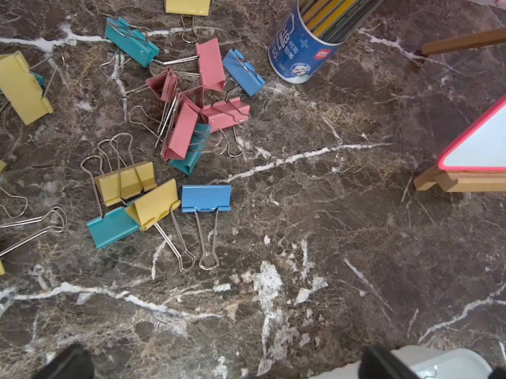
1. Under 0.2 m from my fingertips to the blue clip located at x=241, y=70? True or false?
false
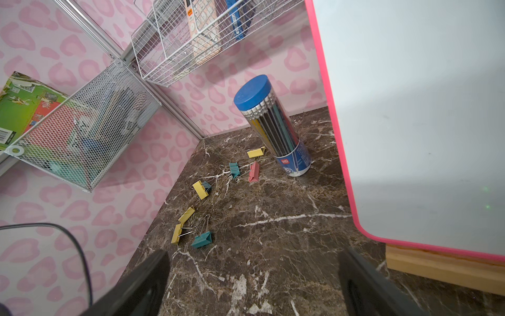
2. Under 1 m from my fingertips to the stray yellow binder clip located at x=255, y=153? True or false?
true
